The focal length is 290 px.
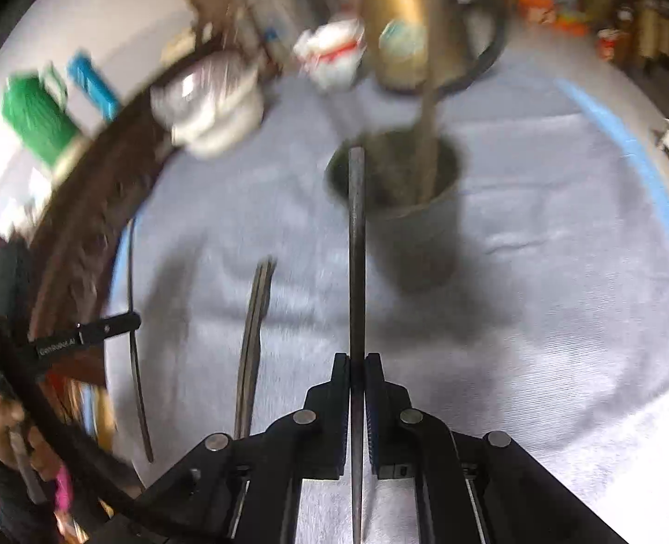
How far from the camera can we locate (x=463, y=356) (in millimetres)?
176

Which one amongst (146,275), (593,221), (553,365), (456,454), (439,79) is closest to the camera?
(456,454)

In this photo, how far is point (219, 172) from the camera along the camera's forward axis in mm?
415

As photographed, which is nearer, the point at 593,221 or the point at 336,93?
the point at 593,221

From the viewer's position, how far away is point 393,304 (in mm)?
213

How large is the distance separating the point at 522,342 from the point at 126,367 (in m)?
0.44

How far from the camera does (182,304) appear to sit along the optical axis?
301 mm

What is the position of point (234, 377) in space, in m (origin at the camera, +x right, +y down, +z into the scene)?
(-0.091, 0.093, 0.231)

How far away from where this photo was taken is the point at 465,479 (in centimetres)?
4.7

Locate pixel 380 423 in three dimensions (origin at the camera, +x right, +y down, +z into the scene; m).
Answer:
(0.013, 0.045, 0.076)

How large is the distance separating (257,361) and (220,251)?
148 millimetres

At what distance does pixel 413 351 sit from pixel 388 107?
327mm

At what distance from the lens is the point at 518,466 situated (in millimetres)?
48

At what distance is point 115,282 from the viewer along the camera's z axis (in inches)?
15.83

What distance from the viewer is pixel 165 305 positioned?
0.31 m

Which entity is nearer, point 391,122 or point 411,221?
point 411,221

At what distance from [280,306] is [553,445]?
0.25 m
